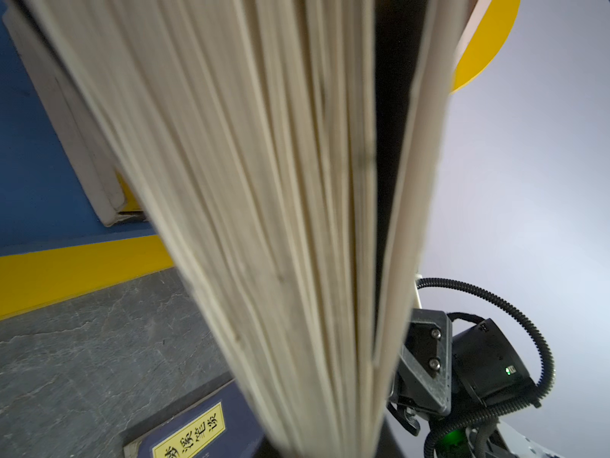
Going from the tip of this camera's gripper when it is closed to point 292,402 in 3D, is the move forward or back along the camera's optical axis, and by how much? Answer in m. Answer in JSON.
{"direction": "back", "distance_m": 0.036}

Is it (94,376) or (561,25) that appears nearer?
(94,376)

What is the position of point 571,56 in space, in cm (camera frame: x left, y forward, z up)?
(-59.8, 53.1, 36.2)

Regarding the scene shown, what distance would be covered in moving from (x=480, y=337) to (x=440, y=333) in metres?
0.083

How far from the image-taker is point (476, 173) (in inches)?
23.26

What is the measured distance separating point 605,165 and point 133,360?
2.984 feet

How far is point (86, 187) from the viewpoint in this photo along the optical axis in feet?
0.572

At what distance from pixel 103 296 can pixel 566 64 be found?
939mm

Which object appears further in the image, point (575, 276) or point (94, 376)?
point (575, 276)

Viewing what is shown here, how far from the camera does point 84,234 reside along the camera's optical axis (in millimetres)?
165

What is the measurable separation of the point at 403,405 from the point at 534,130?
0.663 m

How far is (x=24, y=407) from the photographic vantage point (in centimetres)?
21.5

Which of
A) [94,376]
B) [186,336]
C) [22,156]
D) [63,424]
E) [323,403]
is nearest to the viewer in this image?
[323,403]

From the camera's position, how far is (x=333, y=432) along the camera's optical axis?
0.062m

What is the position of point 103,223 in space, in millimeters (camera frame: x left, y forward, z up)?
(128, 173, 4)

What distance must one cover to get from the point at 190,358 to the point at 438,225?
22.72 inches

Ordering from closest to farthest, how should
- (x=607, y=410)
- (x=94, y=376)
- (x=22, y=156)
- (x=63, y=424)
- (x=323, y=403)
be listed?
(x=323, y=403) → (x=22, y=156) → (x=63, y=424) → (x=94, y=376) → (x=607, y=410)

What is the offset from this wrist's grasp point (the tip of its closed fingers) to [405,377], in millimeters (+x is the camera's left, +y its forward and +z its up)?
(-64, 79, -45)

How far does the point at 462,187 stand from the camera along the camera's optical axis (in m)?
0.601

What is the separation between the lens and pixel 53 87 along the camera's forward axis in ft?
0.571

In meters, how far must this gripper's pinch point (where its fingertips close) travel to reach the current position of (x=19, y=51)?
0.263

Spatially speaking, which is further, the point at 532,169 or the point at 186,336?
the point at 532,169

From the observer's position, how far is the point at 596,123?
51.9cm

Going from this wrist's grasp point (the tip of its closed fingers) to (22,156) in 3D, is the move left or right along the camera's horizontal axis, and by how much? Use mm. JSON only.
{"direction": "left", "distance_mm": 164}

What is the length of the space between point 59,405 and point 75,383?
1.7cm

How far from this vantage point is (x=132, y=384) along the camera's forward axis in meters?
0.282

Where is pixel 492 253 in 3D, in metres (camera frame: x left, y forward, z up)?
(-0.447, 0.584, -0.054)
